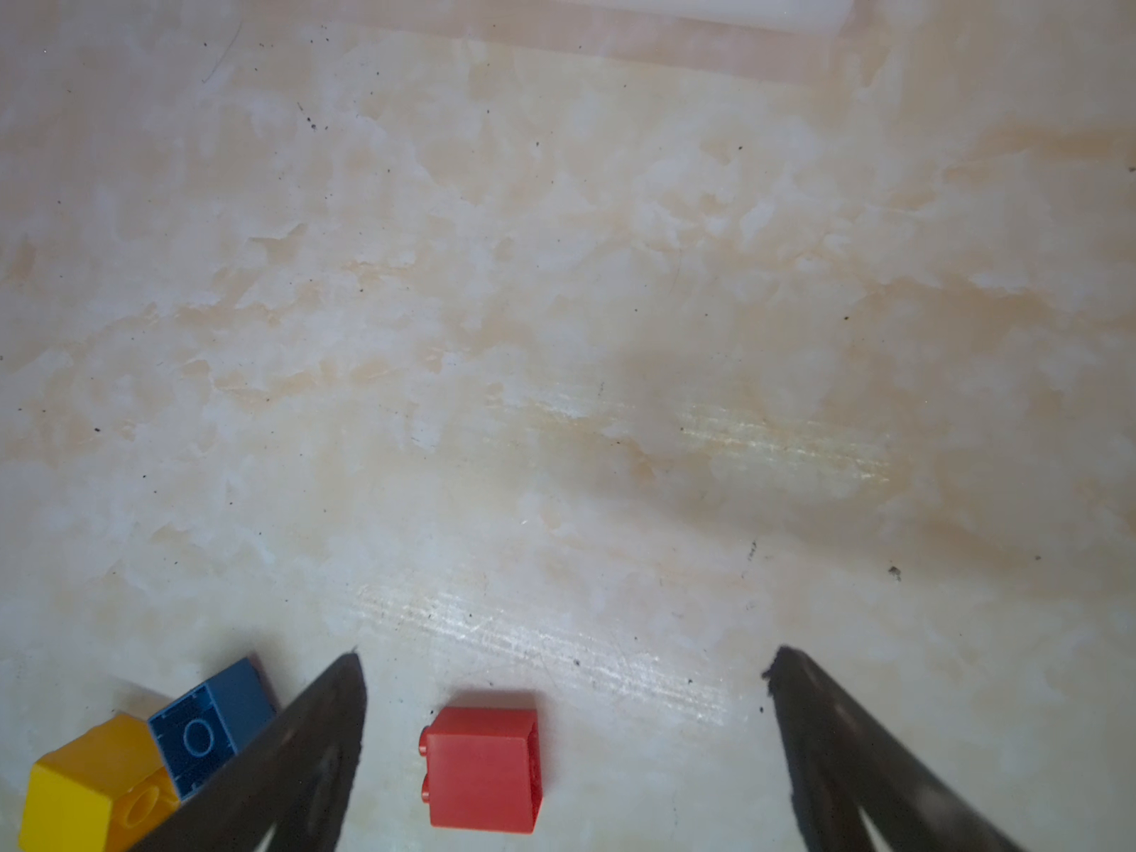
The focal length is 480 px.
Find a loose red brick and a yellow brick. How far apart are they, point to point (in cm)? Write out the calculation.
Loose red brick: at (481, 767), depth ~ 16.9 cm
Yellow brick: at (94, 789), depth ~ 18.0 cm
Gap in the image plane ~ 14.8 cm
Depth gap = 18.0 - 16.9 = 1.1 cm
Distance = sqrt(gap in the image plane**2 + depth gap**2) = sqrt(14.8**2 + 1.1**2) = 14.8 cm
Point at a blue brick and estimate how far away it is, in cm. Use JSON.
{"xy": [209, 726], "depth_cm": 18.3}
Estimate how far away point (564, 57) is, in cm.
18.2
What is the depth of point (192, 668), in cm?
20.8
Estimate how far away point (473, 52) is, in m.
0.189
